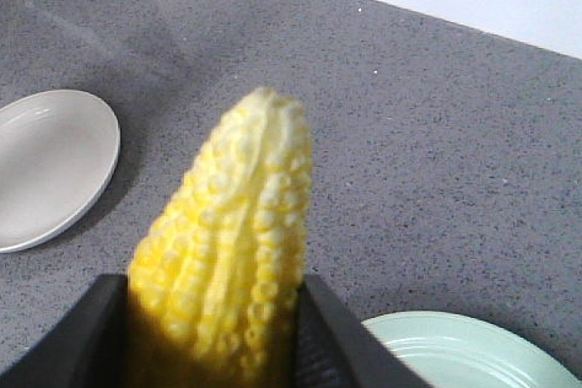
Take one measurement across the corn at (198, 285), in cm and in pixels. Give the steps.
True span ≈ 2.9 cm
Endpoints: (129, 281), (295, 291)
Apparent span = √((295 − 129)² + (291 − 281)²) = 166 px
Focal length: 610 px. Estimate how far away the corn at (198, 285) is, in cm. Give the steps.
Depth = focal length × true span ÷ apparent span = 610 × 2.9 ÷ 166 = 10.7 cm
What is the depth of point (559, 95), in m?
0.485
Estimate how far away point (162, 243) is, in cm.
10.6
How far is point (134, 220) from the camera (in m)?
0.530
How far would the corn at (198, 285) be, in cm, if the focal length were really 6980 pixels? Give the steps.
Depth = focal length × true span ÷ apparent span = 6980 × 2.9 ÷ 166 = 121.9 cm
